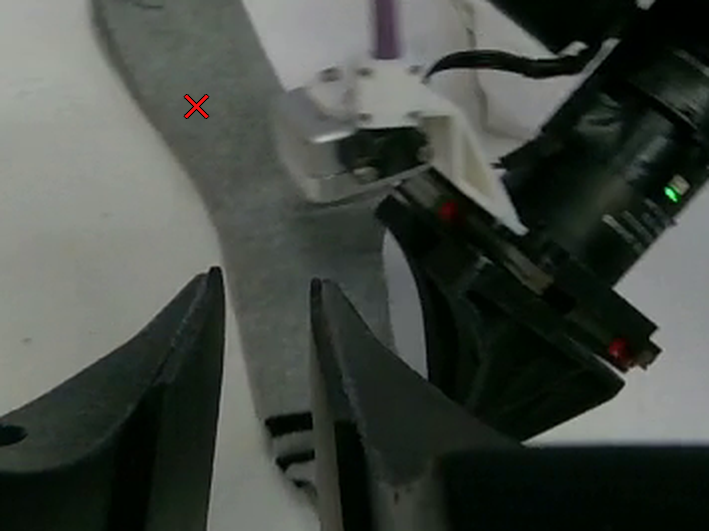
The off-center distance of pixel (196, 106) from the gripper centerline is 0.04 metres left.
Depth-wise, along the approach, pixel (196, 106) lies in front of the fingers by 0.19 metres.
